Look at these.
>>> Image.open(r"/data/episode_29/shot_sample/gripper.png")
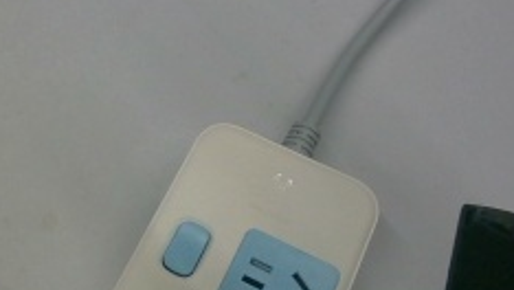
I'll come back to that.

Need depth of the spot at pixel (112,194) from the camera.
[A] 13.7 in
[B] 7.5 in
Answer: [B]
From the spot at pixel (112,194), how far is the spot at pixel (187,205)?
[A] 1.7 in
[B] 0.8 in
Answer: [A]
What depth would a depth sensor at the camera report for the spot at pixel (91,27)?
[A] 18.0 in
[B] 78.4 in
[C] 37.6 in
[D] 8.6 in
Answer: [D]
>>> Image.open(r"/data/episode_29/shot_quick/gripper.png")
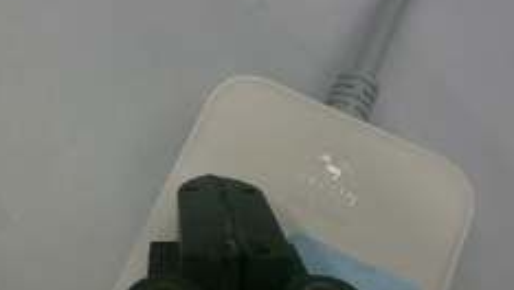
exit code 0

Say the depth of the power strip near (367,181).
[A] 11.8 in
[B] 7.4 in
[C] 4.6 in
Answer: [C]
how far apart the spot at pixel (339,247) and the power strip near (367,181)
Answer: 0.7 in
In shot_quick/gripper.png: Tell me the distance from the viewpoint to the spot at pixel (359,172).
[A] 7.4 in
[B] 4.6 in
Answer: [B]
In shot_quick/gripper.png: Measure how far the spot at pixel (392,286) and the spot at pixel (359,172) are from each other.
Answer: 1.1 in
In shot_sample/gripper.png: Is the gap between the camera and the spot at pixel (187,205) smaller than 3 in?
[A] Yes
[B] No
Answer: [B]
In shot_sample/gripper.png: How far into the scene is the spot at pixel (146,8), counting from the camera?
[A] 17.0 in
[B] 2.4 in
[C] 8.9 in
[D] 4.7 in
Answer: [C]
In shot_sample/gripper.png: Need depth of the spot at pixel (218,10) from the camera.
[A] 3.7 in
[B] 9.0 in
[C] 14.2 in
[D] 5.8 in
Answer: [B]
